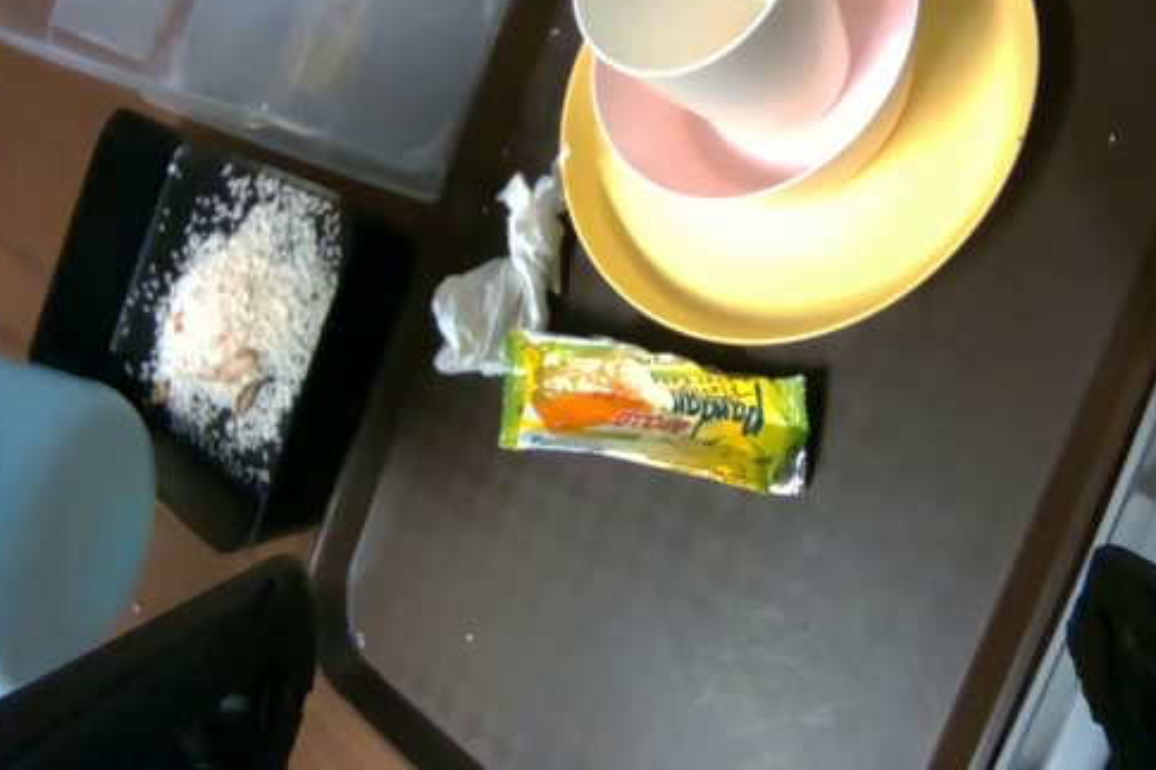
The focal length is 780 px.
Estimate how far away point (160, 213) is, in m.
0.510
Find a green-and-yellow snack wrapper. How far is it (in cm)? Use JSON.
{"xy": [654, 411], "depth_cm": 30.3}
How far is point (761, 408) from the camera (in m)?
0.283
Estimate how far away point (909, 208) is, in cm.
26.9
